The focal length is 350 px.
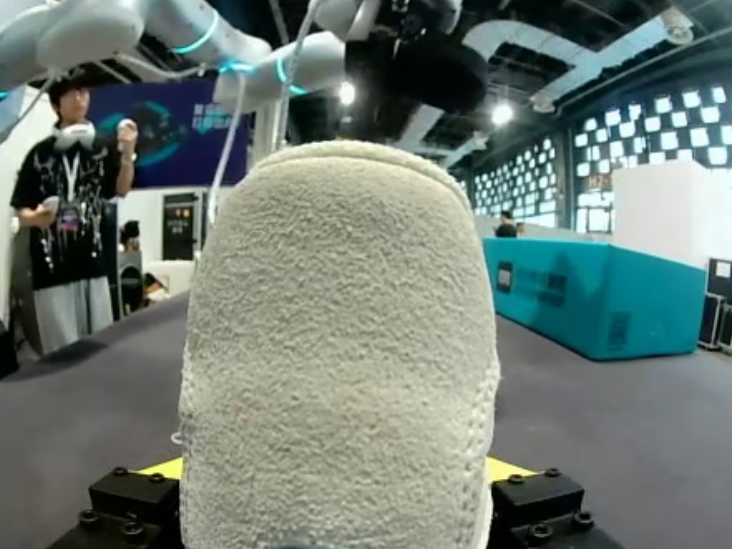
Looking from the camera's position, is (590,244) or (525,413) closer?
(525,413)

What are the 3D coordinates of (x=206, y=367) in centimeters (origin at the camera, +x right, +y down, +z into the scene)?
(-2.9, 1.7, 5.8)

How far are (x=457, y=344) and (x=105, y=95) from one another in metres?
2.20

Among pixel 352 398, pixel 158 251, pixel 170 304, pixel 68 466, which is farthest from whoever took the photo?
pixel 158 251

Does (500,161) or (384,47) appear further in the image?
(500,161)

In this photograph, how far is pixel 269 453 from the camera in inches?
1.95

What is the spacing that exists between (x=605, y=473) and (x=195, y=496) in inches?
8.22

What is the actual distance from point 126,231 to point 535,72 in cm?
692.7

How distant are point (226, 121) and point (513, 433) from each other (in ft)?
6.29

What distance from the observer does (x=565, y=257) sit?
0.42m

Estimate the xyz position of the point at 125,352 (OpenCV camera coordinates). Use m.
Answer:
(-0.256, 0.075, 0.301)

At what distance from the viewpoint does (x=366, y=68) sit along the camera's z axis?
0.741 ft

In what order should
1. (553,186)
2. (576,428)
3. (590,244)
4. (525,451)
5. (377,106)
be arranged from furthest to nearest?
(553,186), (590,244), (377,106), (576,428), (525,451)

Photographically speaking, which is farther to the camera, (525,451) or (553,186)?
(553,186)

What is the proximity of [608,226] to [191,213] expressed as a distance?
6.45 m

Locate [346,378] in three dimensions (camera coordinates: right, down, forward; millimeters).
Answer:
(-3, 17, 54)

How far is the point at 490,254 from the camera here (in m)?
0.65

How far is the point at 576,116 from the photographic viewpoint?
216.53 inches

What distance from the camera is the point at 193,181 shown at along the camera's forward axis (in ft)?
5.34

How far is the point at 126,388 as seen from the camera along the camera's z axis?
0.22m

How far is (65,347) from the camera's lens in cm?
29.2

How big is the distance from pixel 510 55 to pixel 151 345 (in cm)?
666.5

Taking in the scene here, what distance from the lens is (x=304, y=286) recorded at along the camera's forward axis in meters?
0.06
